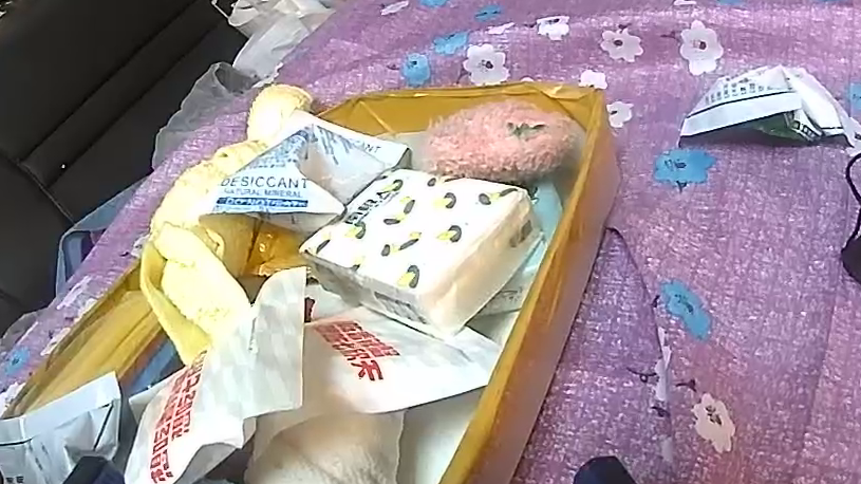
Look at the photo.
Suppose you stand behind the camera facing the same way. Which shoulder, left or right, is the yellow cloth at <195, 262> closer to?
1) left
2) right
1) left
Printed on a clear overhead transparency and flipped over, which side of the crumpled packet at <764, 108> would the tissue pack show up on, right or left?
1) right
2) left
1) right
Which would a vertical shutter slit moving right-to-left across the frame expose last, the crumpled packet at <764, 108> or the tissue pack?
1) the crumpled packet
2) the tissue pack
2) the tissue pack
